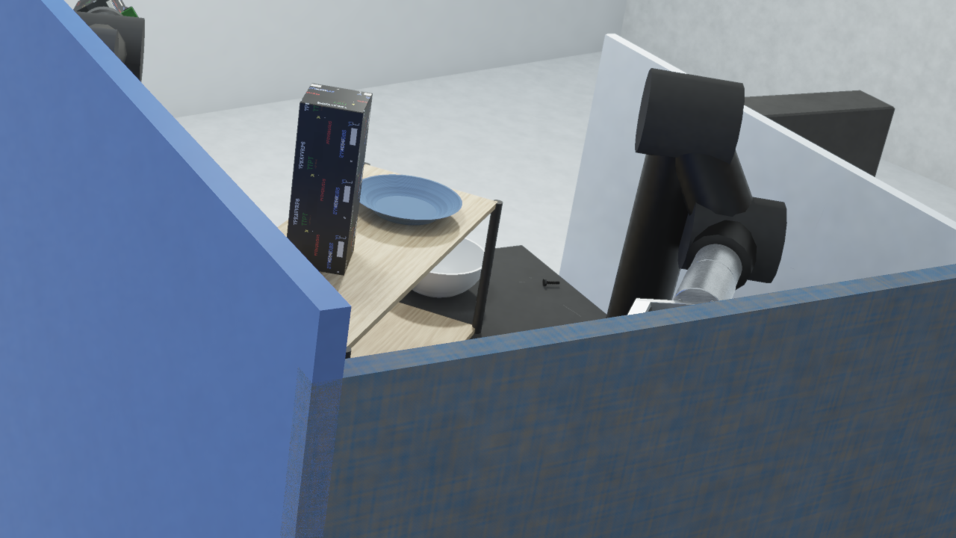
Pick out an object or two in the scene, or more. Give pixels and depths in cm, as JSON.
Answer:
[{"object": "plate", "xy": [408, 199], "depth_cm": 193.4}]

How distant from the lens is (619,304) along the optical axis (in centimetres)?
171.9

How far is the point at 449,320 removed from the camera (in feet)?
6.81

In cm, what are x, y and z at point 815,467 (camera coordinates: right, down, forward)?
(27.1, 15.9, 112.1)

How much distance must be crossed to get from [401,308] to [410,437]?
1212 millimetres

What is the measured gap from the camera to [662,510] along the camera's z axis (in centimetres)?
104.4

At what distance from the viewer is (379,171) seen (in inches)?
79.48

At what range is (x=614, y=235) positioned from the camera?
2.32m

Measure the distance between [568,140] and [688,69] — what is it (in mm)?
1125

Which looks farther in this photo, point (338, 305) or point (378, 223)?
point (378, 223)

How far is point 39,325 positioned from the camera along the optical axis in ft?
4.50

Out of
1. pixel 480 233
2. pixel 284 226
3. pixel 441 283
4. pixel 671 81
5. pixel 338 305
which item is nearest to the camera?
pixel 338 305

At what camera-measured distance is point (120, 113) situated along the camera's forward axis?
1.07m

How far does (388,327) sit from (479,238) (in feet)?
6.97

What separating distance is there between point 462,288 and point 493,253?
0.13 metres

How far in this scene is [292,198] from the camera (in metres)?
1.67

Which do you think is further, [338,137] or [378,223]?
[378,223]

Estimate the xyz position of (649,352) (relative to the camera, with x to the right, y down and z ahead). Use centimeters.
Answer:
(11.7, 5.7, 95.7)
